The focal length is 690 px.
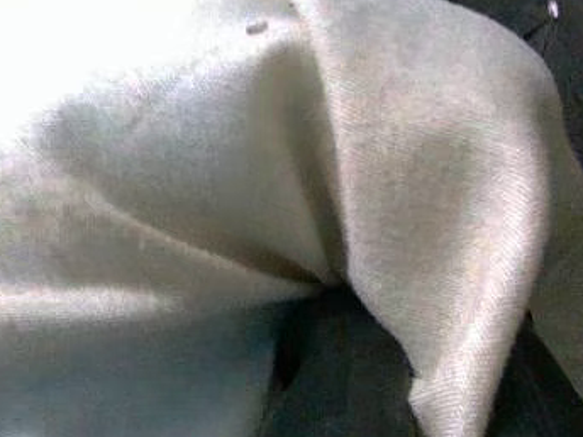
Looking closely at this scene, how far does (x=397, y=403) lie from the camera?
63 mm

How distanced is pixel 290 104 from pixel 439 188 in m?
0.018

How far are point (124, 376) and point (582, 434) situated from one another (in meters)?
0.047

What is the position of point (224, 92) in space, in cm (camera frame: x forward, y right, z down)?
(7.2, -0.7, -1.3)

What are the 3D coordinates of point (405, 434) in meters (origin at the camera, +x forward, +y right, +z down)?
(0.060, 0.010, 0.019)

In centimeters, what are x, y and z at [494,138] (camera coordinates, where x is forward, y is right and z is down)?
(6.7, 2.0, -0.8)

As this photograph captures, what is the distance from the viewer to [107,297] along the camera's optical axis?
73 mm

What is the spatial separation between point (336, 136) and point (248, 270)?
18mm

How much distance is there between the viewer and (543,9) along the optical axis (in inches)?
13.34

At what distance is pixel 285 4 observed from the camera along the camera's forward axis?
0.078m

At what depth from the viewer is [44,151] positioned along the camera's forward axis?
0.243 ft

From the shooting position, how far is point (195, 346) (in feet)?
0.253

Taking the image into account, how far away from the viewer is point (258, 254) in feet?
0.255

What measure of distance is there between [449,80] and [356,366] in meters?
0.030

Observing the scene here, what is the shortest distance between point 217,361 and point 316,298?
13mm

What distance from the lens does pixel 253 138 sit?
72 millimetres

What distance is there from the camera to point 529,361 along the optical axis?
0.063m
